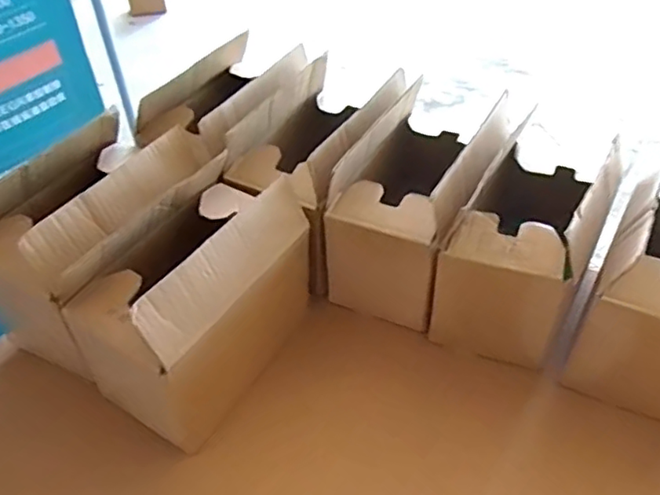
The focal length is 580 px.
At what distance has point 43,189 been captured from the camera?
2.160ft

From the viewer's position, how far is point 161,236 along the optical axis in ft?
2.115

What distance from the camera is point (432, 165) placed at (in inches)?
27.10

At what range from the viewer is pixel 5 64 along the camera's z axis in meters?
0.854

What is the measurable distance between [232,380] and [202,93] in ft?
1.318

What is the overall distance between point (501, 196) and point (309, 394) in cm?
33.3

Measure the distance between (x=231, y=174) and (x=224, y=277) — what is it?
191 mm

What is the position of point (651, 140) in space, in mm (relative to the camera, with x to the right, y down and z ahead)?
(1194, -398, 2148)

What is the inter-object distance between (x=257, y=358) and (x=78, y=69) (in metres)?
0.583

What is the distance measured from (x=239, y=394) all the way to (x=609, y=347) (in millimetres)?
423

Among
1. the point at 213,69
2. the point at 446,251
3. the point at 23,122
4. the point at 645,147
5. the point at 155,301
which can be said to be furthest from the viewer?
the point at 645,147

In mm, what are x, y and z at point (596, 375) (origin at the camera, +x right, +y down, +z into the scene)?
(303, 145, 660)

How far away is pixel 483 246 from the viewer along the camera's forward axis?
0.603 metres

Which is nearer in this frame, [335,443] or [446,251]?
[446,251]

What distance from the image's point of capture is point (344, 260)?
0.730 m

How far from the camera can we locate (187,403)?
62.2cm

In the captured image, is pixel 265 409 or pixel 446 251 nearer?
pixel 446 251

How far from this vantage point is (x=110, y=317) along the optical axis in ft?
1.821

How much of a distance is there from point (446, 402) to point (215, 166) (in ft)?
1.270

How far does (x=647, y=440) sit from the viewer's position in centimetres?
63.9

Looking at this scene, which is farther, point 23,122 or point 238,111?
point 23,122

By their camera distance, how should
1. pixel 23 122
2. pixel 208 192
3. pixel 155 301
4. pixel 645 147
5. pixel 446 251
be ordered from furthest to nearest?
pixel 645 147 > pixel 23 122 > pixel 208 192 > pixel 446 251 > pixel 155 301

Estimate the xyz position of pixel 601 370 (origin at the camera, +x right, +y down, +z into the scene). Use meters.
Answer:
(0.309, 0.140, 0.659)
